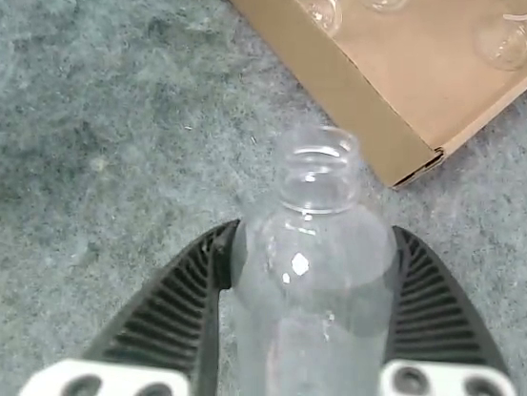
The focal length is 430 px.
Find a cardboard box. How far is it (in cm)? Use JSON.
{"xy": [402, 80], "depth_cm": 25.0}
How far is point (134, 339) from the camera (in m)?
0.084
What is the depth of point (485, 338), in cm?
8.6
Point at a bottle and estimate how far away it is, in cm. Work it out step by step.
Position in the image: (314, 271)
Opposite edges: (232, 261), (395, 261)
Apparent size = 395 - 232 = 163 px
Real size ≈ 4.7 cm
Distance from the camera = focal length * real size / apparent size = 430 * 4.7 / 163 = 12.4 cm
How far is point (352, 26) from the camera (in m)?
0.254
